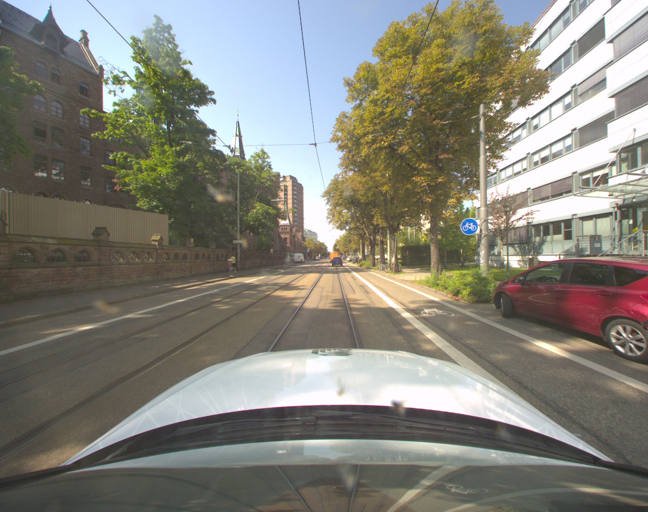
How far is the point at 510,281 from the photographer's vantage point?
19.9 feet

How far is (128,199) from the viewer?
3473cm

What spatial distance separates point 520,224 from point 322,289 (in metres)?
21.9

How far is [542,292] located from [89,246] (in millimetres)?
15933

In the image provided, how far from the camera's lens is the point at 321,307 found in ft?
23.9

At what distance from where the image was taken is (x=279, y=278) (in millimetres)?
17657

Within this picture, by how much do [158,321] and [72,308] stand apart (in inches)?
170

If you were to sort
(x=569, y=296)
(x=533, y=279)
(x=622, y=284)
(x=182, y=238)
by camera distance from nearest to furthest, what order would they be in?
(x=622, y=284), (x=569, y=296), (x=533, y=279), (x=182, y=238)

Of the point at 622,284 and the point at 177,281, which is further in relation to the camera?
the point at 177,281

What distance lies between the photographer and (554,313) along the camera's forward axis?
4758mm

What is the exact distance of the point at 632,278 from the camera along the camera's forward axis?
360cm

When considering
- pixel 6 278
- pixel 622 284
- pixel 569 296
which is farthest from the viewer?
pixel 6 278

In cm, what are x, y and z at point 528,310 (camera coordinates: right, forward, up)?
(465, 549, -123)

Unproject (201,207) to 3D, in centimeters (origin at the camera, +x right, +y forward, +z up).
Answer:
(-978, 1975, 378)

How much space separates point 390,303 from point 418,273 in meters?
13.9

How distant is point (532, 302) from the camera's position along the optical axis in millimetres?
5273

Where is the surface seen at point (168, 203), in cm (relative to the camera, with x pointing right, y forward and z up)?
(-1214, 1937, 403)

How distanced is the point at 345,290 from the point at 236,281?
8557 mm

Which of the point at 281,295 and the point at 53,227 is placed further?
the point at 53,227

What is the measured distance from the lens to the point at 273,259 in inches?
1705

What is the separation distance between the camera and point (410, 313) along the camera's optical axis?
6538 mm

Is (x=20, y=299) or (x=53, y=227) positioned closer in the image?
(x=20, y=299)

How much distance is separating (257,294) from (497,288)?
26.8 ft
